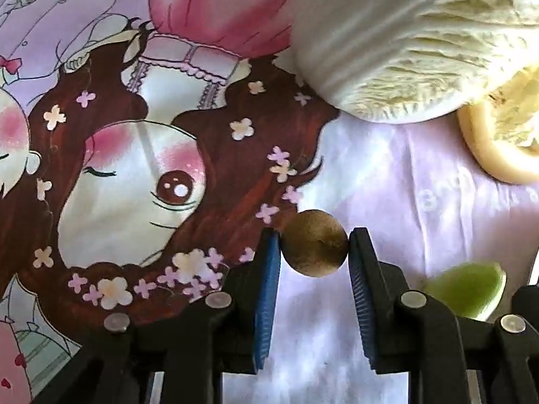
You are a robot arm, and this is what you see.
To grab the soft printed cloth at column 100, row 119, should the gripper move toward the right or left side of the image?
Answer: left
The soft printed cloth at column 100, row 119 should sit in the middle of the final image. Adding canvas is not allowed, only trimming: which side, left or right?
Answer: right
